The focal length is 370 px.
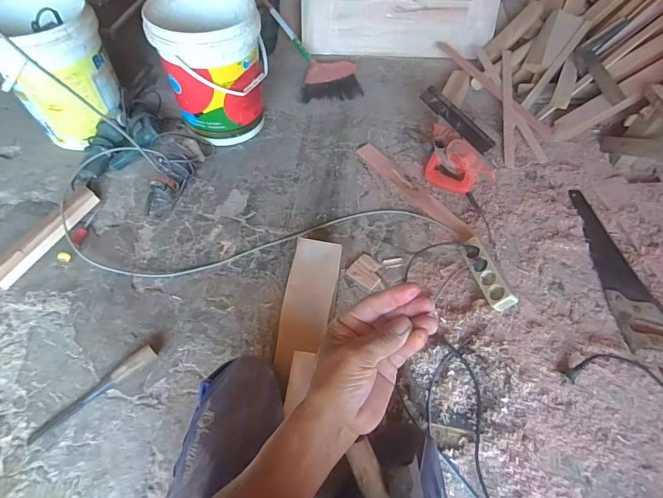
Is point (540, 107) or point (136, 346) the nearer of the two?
point (136, 346)

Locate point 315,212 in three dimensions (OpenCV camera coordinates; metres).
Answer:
(-0.047, -0.107, 1.100)

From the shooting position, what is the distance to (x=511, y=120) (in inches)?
51.40

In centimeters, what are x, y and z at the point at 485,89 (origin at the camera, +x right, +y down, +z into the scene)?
(56.6, -58.5, 137.9)

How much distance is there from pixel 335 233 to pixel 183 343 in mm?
482

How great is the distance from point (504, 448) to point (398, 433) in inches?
8.41

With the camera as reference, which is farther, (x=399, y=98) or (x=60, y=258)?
(x=399, y=98)

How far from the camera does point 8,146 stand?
123.0 centimetres

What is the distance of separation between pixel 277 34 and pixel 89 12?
72.5 centimetres

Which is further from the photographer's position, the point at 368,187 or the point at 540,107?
the point at 540,107

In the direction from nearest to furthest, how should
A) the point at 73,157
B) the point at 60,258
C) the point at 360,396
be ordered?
the point at 360,396 < the point at 60,258 < the point at 73,157

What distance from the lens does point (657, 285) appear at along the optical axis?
0.977 m

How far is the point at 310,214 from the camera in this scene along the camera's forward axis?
109.8cm

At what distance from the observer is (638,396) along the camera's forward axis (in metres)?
0.829

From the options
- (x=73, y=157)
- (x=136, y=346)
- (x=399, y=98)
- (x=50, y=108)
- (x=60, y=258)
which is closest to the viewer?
(x=136, y=346)

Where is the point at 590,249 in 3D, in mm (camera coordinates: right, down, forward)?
(732, 2, 1058)

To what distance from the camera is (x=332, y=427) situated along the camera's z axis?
12.82 inches

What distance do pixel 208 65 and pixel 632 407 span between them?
1.323 metres

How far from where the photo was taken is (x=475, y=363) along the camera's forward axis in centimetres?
82.9

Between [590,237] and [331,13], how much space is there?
1.240 m

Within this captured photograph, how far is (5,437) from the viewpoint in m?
0.758

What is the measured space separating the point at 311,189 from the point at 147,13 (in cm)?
68.7

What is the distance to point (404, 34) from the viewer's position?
152.7 cm
